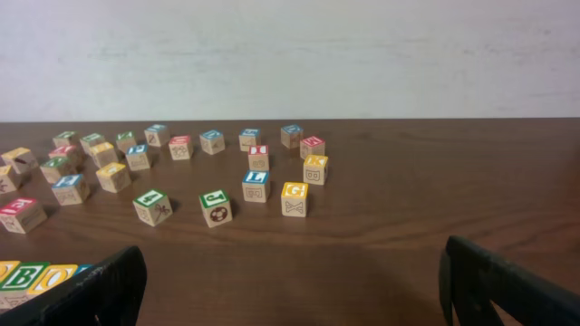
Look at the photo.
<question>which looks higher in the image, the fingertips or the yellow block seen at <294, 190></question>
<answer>the yellow block seen at <294, 190></answer>
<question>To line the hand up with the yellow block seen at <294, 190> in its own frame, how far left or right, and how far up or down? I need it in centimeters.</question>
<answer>right 0.8cm, down 10.8cm</answer>
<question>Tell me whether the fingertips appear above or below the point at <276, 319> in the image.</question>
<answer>above</answer>
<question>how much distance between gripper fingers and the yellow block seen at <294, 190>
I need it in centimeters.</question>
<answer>26.1cm</answer>
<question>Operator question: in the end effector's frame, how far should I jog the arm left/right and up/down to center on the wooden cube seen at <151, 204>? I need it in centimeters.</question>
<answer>left 16.1cm, down 11.8cm</answer>
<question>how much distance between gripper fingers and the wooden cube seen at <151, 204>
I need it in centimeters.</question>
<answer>29.7cm</answer>
